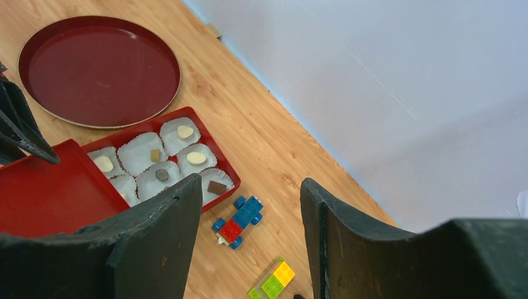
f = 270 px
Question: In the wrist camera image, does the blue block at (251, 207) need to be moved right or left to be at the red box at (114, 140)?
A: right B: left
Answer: B: left

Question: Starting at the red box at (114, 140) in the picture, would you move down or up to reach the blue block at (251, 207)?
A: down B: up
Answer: A: down

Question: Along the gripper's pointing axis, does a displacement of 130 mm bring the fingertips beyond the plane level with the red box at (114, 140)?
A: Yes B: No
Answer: B: No

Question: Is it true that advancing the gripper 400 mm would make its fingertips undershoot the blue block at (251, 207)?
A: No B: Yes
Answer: A: No

